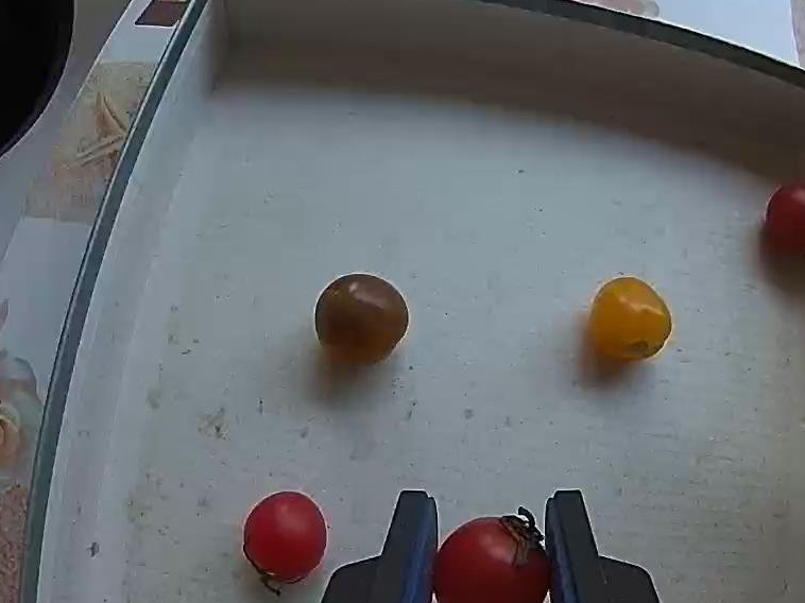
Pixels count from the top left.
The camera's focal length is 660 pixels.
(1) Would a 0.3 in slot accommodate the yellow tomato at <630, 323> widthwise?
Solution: No
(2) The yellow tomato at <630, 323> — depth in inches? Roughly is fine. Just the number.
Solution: 6
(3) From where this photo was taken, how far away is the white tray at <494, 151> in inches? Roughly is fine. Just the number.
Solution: 8
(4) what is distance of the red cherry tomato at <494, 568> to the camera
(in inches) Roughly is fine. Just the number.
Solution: 4
